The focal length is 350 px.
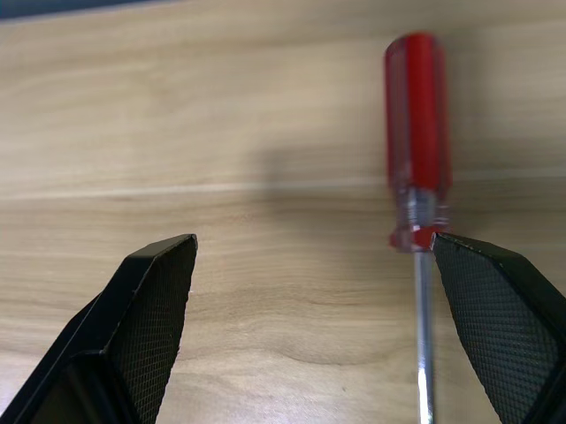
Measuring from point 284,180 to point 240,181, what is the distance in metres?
0.020

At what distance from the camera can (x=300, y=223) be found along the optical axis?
0.152 m

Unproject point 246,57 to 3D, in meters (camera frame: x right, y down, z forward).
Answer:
(-0.017, -0.077, 0.169)

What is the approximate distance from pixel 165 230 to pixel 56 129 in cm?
8.9

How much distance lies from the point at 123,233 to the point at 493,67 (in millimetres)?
182

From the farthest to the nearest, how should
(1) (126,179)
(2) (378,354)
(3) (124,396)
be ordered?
(1) (126,179) → (2) (378,354) → (3) (124,396)

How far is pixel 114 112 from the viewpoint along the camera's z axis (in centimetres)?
18.0

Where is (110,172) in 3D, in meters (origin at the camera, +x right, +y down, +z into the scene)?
(-0.087, -0.022, 0.175)

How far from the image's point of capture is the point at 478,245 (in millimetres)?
83

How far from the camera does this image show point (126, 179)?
0.173m

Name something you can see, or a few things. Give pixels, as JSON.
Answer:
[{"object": "red handle", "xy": [417, 132]}]

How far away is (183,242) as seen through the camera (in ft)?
0.301

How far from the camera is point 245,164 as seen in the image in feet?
0.528

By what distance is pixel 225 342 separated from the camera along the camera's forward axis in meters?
0.151

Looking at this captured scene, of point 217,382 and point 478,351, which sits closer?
point 478,351

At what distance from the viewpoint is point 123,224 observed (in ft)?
0.555

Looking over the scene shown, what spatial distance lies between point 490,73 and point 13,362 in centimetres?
25.9

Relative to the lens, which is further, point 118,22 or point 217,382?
point 118,22
